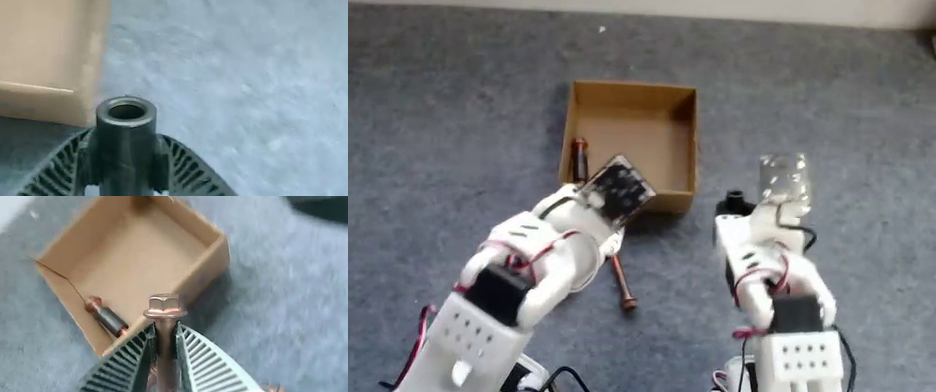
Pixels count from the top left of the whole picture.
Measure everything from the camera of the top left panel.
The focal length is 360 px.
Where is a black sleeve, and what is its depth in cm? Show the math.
Pixel: (123, 159)
Opposite edges: (97, 154), (155, 159)
Size in the image = √((155 - 97)² + (159 - 154)²) = 58 px
Actual size ≈ 1.9 cm
Distance = focal length × actual size / size in the image = 360 × 1.9 / 58 = 11.8 cm
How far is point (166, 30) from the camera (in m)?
0.264
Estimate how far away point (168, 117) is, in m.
0.235
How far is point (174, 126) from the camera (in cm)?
23.3
